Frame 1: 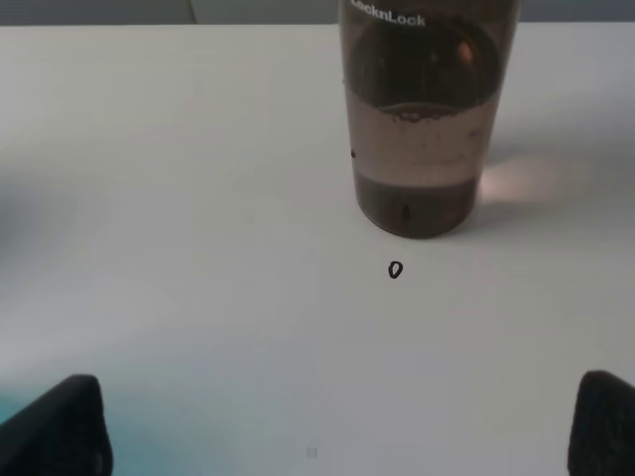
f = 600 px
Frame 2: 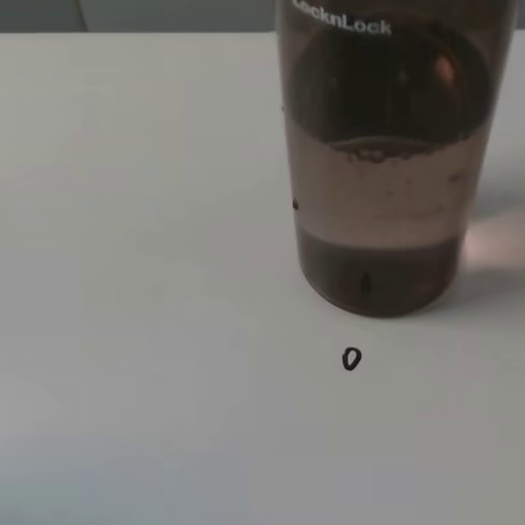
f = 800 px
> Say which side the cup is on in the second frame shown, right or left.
right
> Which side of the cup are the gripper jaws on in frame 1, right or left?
left
